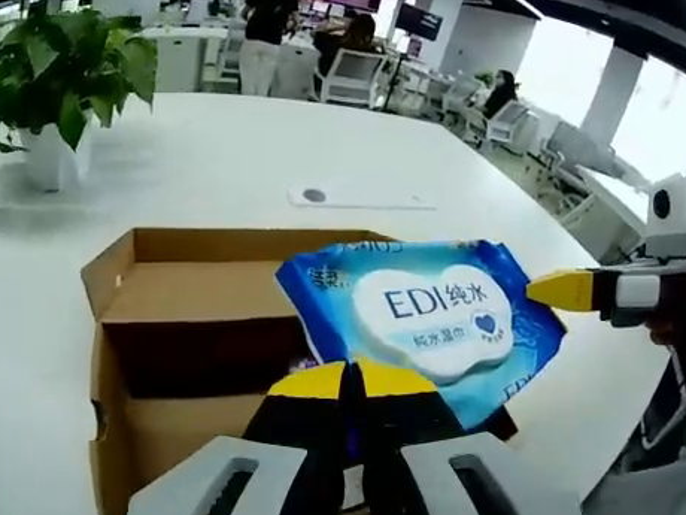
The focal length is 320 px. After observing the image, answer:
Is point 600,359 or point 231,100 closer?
point 600,359

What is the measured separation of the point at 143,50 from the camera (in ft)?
1.190

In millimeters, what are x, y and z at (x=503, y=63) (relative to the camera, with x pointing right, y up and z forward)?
(3087, 3640, 4626)

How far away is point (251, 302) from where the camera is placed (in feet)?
0.824

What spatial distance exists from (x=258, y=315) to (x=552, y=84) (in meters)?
5.869

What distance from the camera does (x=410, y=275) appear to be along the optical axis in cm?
16.5

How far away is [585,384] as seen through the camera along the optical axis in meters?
0.338

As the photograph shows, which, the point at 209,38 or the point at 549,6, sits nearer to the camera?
the point at 209,38

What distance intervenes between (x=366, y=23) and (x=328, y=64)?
485mm

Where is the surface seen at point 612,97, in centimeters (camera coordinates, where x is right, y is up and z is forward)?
(407.0, 225.6, 295.9)

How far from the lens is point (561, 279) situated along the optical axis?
0.170 metres

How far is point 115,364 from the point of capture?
0.187 meters

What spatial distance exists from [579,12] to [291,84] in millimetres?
4863

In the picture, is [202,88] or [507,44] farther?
[507,44]

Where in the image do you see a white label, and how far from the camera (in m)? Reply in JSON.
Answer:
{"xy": [433, 318], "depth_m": 0.153}

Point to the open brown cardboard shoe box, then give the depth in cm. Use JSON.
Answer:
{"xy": [187, 360], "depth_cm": 22.8}

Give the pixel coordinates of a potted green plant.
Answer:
(52, 91)

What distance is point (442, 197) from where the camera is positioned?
25.67 inches

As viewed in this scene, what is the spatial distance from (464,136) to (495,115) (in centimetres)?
73.5

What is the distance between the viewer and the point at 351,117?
92.7 cm

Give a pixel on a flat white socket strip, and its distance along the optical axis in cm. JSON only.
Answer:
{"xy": [351, 197], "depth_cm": 55.9}
